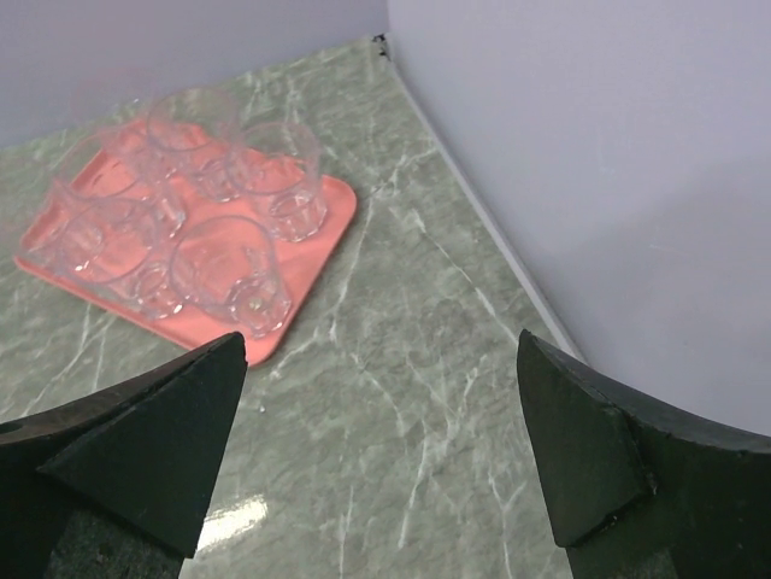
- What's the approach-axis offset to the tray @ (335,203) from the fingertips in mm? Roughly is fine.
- ~303 millimeters
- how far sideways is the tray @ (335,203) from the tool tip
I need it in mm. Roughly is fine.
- Left: 59 millimeters
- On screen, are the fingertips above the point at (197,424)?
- Yes
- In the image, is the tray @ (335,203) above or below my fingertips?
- Above
